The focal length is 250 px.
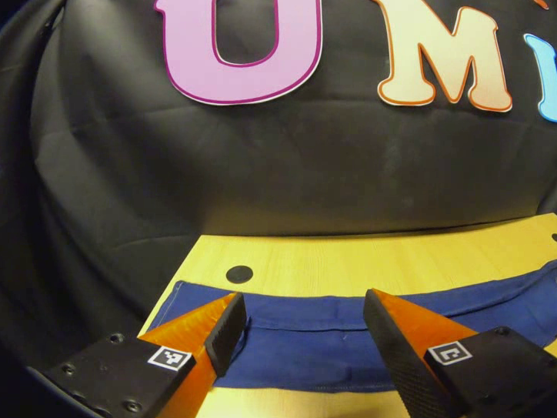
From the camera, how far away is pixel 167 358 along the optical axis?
0.216ft

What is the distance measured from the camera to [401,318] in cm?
9.9

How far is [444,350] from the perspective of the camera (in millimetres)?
59

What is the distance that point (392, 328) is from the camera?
9.3 cm

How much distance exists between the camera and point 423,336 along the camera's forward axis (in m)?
0.079

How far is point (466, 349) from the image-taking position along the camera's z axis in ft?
0.178

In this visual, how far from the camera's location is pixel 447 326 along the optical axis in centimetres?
8.1
